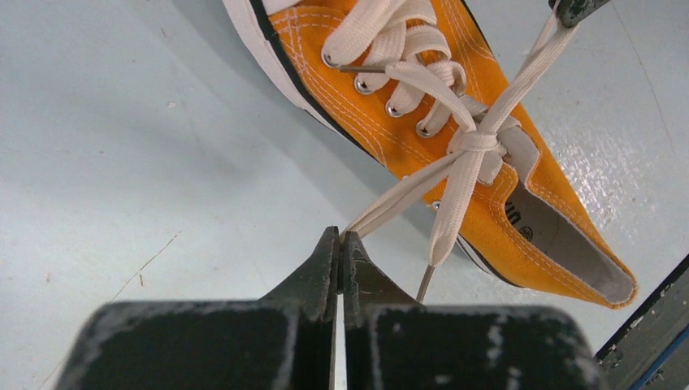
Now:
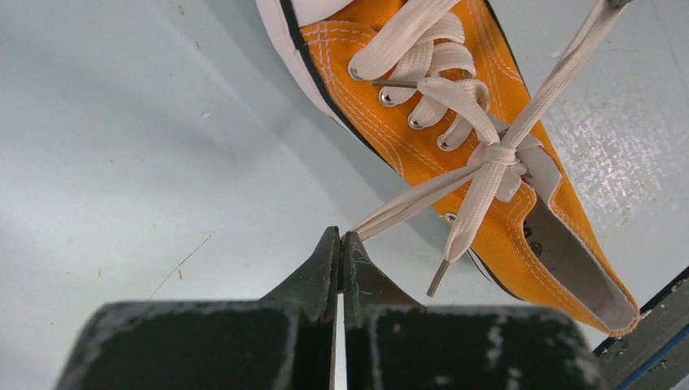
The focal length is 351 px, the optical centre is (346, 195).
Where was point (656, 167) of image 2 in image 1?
[633, 167]
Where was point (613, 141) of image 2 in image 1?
[589, 140]
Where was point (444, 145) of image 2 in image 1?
[424, 131]
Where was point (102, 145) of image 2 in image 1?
[57, 133]
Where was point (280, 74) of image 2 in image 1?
[251, 63]
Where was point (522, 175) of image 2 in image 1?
[503, 156]
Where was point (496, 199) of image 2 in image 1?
[478, 183]
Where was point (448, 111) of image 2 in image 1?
[425, 96]
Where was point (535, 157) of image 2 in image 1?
[514, 136]
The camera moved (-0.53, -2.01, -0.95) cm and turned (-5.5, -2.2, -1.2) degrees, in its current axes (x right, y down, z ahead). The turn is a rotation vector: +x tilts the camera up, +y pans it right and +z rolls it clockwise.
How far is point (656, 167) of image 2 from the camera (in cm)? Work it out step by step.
In image 1: (633, 167)
Lens distortion: small
Without the rotation = (633, 167) rotated by (5.5, 2.2, 1.2) degrees = (661, 138)
Shift in y = 138 − 167 = -29 px
Pixels from centre = 138 − 195 = -57 px
Depth = (focal length × move down − pixels from centre × move ahead) / shift = (351 × (-2.01) − (-57) × (-0.95)) / (-29) = (-705.51 − 54.15) / (-29) = -759.66 / (-29) = 26.2 cm
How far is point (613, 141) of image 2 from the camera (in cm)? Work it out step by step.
In image 1: (589, 140)
Lens distortion: small
Without the rotation = (589, 140) rotated by (5.5, 2.2, 1.2) degrees = (616, 108)
Shift in y = 108 − 141 = -33 px
Pixels from centre = 108 − 195 = -87 px
Depth = (focal length × move down − pixels from centre × move ahead) / shift = (351 × (-2.01) − (-87) × (-0.95)) / (-33) = (-705.51 − 82.65) / (-33) = -788.16 / (-33) = 23.9 cm
